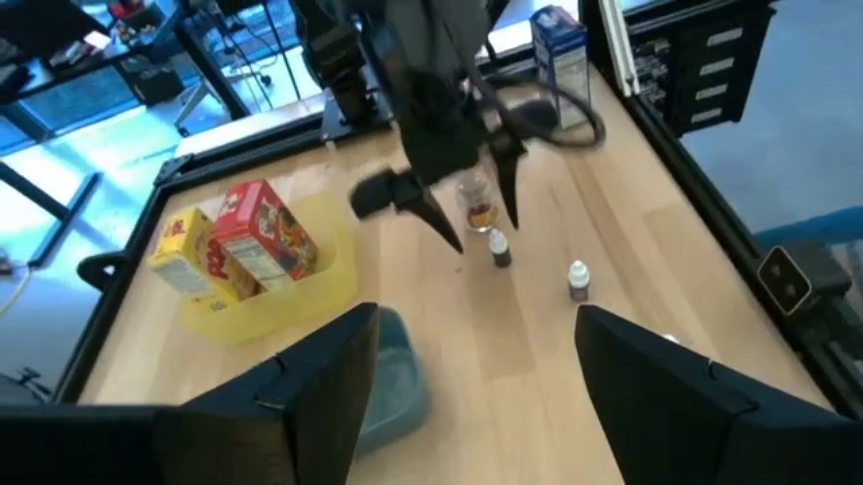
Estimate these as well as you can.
Question: Splitting the image down the middle and listing items per half, on which half's list, right or left, does the yellow carton at pixel 190,262 appear?
a) right b) left
Answer: b)

Question: If this photo were rotated 90 degrees clockwise, would the red carton at pixel 259,233 end up nearer the bottom or top?
a) top b) bottom
Answer: a)

Question: Would the yellow carton at pixel 190,262 be on the left or right hand side of a person looking over the camera's shoulder?
a) right b) left
Answer: b)

